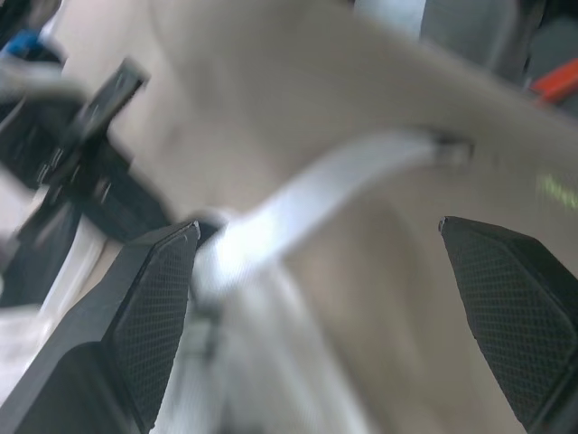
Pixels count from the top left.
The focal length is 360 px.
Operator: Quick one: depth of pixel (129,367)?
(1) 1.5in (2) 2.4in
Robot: 2
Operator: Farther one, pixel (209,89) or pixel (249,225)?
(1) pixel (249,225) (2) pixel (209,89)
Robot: 2
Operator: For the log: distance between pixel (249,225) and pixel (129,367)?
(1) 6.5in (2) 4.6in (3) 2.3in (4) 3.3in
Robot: 2
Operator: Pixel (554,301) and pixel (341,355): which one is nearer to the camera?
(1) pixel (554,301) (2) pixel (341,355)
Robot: 1
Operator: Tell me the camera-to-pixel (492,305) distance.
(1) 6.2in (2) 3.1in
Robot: 2
